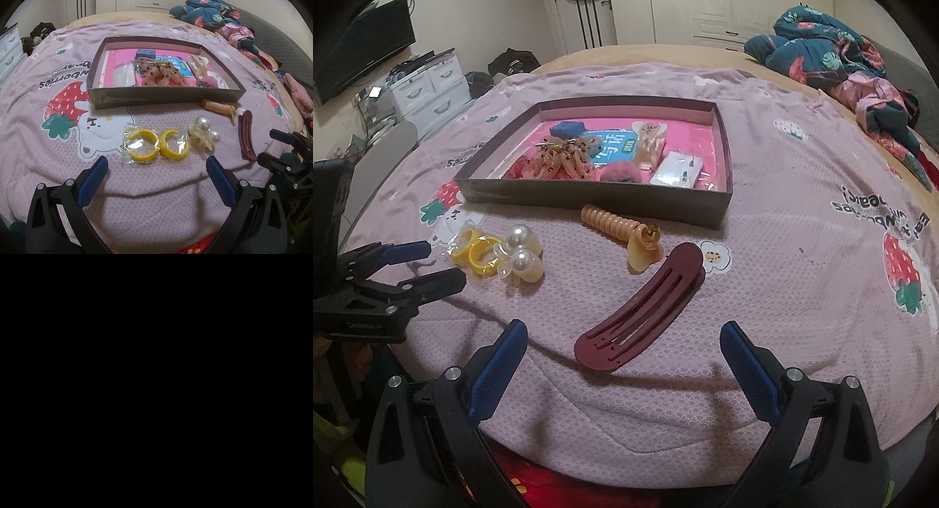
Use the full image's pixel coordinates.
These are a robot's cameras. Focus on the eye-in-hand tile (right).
How wide does the maroon hair clip at [643, 308] measure?
1.3 inches
How far away from the viewer does the maroon hair clip at [643, 308] sit?
[A] 6.1 inches
[B] 19.6 inches
[C] 11.0 inches
[A]
Could you estimate how far the shallow grey box at [594, 194] is from the camera?
[A] 4.3 inches
[B] 7.8 inches
[B]
